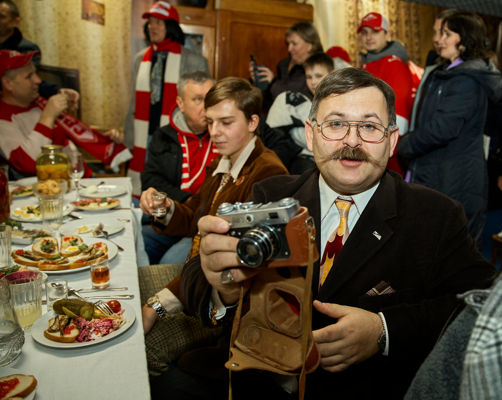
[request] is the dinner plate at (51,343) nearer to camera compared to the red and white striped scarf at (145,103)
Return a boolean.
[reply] true
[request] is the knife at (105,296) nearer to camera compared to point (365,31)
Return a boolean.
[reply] true
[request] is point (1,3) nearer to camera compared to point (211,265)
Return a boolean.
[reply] false
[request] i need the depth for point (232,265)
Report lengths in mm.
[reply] 971
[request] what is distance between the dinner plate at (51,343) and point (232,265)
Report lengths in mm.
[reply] 366
